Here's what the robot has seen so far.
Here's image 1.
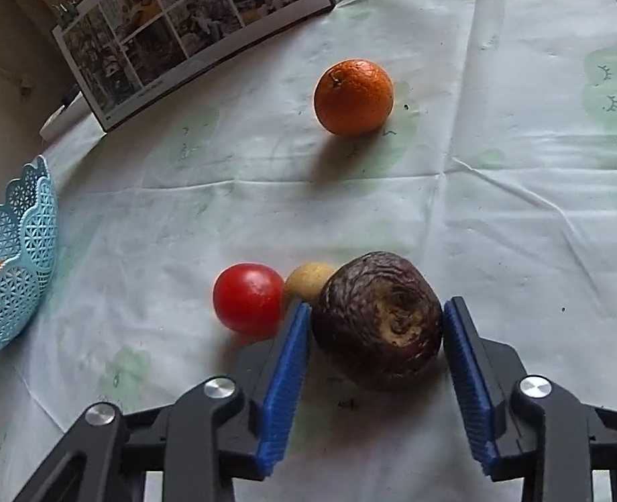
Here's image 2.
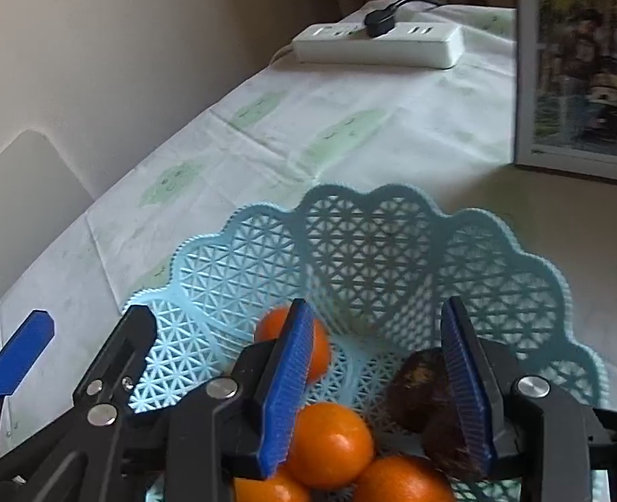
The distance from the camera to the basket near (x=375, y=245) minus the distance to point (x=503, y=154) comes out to -4.5 centimetres.
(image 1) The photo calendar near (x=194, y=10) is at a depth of 32.0 centimetres.
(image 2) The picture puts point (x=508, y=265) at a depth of 15.4 centimetres.
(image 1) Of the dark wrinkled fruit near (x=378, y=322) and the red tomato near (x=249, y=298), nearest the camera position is the dark wrinkled fruit.
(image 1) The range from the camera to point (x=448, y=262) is 13.7 centimetres.
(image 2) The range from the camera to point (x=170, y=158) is 39.7 centimetres.
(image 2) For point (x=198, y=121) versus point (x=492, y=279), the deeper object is point (x=198, y=121).
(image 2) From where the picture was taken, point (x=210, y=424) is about 7.4 centimetres away.
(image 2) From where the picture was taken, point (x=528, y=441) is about 6.0 centimetres away.
